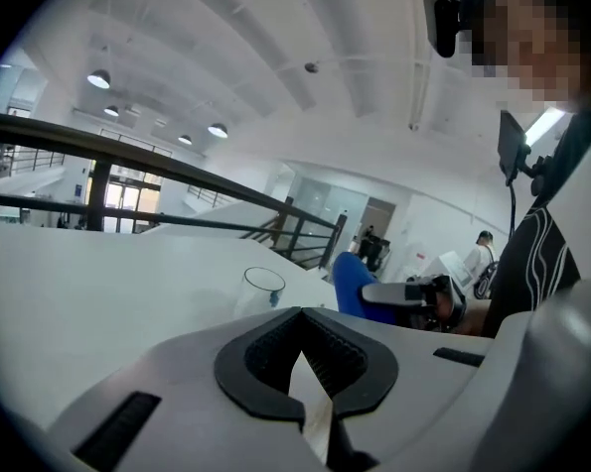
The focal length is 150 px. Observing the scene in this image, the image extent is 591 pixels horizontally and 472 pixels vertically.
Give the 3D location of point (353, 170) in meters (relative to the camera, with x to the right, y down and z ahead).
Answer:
(1.196, -1.380, 2.863)

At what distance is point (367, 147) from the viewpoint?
273.3cm

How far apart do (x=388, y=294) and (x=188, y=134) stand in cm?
788.6

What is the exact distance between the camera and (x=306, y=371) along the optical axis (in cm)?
19.8

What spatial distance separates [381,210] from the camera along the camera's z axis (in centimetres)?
449.5

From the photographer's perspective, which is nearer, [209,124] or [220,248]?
[220,248]

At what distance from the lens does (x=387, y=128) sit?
251.2cm

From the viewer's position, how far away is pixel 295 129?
3607 millimetres

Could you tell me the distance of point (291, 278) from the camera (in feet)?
1.79

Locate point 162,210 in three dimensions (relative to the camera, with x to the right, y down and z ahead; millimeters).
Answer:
(-5884, -1112, 5365)

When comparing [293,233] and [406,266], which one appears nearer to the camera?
[293,233]

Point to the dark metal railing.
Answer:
[36, 132]

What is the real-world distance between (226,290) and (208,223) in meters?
0.50

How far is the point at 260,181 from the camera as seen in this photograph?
4445 mm

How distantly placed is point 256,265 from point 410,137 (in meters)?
3.73

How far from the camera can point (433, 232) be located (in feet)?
7.06

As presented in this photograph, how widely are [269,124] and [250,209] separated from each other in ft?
10.54

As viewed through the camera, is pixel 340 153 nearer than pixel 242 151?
Yes
